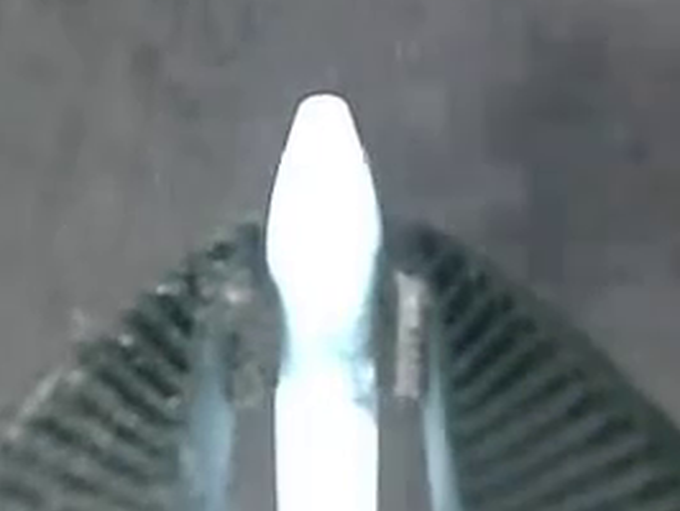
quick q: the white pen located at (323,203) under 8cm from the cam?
No
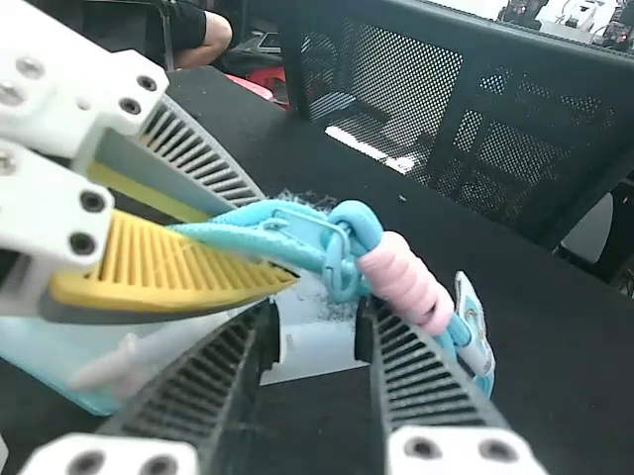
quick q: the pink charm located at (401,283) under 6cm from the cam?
No
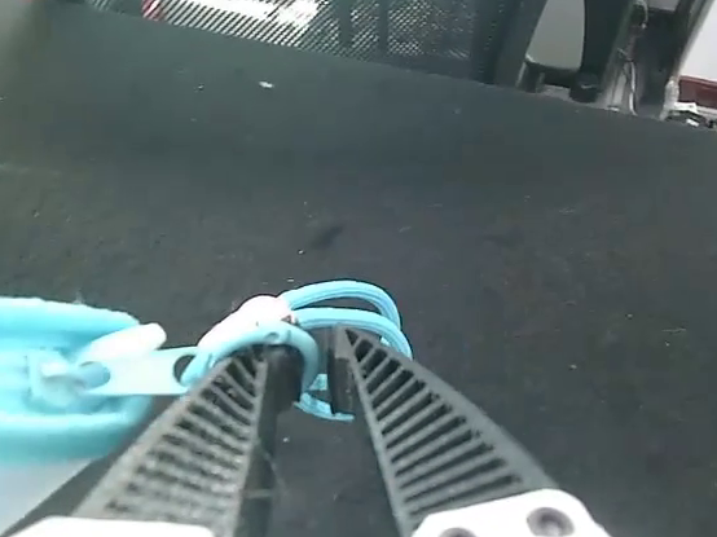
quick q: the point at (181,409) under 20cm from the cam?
Yes
